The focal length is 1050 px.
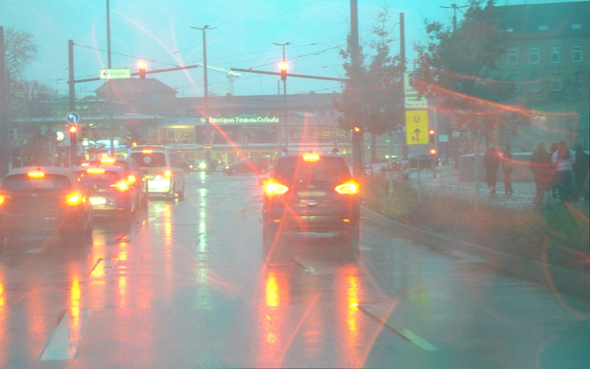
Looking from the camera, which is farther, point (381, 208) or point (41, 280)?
point (381, 208)

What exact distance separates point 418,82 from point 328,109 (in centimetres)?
237

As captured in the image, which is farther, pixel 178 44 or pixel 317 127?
pixel 178 44

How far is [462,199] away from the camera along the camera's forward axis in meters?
24.4

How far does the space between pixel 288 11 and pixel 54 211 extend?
10251mm

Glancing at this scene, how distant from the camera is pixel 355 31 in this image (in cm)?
2681

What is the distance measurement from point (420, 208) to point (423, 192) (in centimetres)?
259

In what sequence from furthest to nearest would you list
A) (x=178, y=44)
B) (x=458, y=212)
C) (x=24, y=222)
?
(x=178, y=44)
(x=458, y=212)
(x=24, y=222)

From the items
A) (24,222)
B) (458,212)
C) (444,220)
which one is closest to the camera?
(24,222)

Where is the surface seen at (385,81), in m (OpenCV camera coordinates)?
(2.84, -3.03, 32.19)

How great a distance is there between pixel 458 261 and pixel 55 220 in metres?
11.5

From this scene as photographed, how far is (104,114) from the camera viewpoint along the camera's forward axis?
167 ft

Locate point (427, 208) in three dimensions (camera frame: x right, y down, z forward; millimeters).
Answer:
(3115, 646, 24322)

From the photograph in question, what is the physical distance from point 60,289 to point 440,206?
1132 centimetres

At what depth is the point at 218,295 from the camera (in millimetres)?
18868

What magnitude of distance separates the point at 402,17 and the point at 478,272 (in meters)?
6.66

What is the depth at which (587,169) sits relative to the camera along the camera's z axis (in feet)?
91.8

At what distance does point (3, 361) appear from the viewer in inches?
327

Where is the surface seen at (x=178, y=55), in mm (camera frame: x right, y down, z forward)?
(-5569, -6017, 51094)

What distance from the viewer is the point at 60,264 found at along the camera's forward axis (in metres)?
18.8

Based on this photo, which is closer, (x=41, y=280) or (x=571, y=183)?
(x=41, y=280)

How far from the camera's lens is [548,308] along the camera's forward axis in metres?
26.1

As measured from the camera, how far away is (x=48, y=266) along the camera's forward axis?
18.7 m
